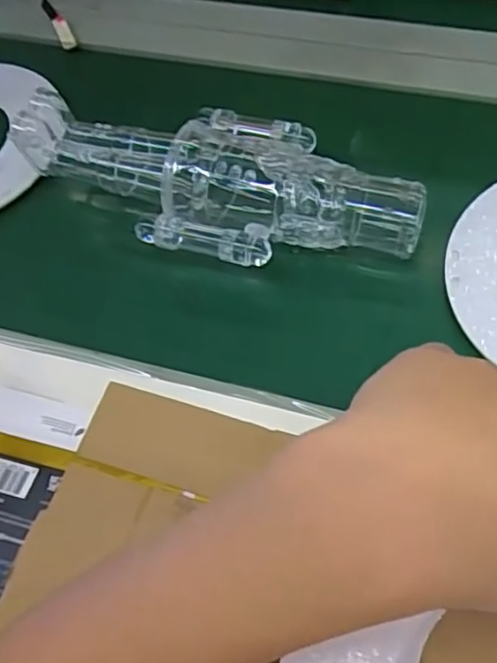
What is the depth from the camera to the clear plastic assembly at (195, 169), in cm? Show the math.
Opposite edges: (10, 137), (425, 214)
True size across the line of sight: about 30.6 cm
Apparent size = sqrt((425 - 10)^2 + (214 - 137)^2) = 422 px
Focal length: about 630 px
Depth = focal length * true size / apparent size = 630 * 30.6 / 422 = 45.7 cm
